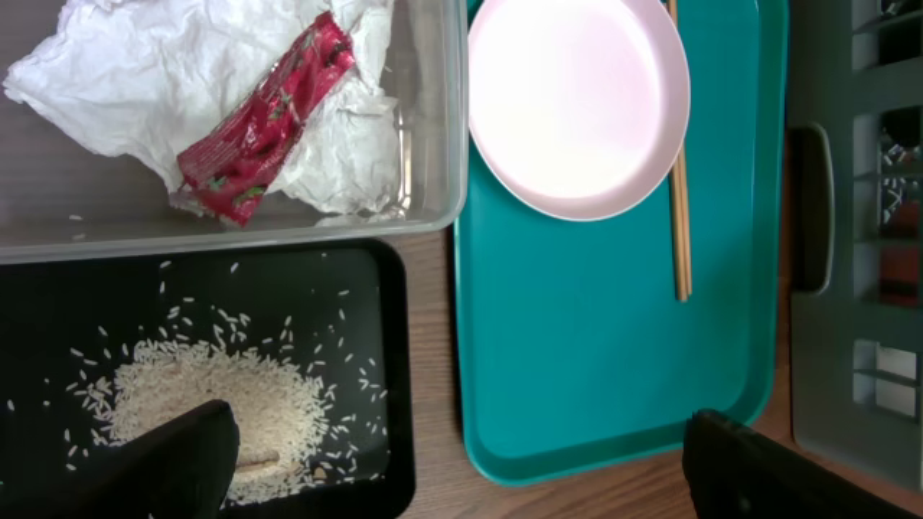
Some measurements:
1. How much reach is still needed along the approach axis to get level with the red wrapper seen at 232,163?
16.6 cm
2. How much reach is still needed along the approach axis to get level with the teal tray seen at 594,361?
24.0 cm
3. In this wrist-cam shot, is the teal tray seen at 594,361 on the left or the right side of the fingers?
right
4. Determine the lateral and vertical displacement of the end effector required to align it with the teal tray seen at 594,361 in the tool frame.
right 10.9 cm, down 17.2 cm
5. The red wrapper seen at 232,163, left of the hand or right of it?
left
